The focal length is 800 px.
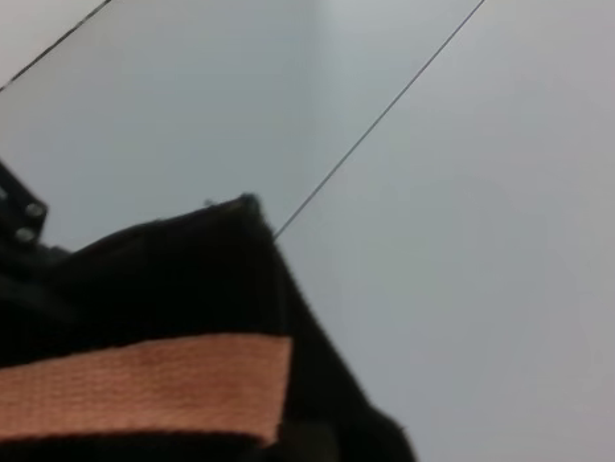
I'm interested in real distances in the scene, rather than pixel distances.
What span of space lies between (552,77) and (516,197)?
0.15 m

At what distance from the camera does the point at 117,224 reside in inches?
28.47

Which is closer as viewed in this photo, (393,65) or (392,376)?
(392,376)

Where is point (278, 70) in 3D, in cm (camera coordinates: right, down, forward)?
(-3.0, -16.3, 81.2)

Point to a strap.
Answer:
(86,395)

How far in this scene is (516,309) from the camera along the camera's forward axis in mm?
606

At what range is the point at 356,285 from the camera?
0.64 m

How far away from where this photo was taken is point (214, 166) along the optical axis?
0.74 m

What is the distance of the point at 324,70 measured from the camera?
80.2cm

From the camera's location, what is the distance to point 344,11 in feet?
2.80

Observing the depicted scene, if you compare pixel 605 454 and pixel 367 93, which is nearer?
pixel 605 454

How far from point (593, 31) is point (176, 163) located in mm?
419

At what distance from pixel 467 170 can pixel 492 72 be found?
126 mm

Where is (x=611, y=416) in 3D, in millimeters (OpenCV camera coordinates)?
(203, 124, 546)

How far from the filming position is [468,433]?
0.55 m

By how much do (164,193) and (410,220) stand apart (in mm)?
228

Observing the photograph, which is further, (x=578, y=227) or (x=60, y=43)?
(x=60, y=43)

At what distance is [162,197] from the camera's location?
73.2 cm
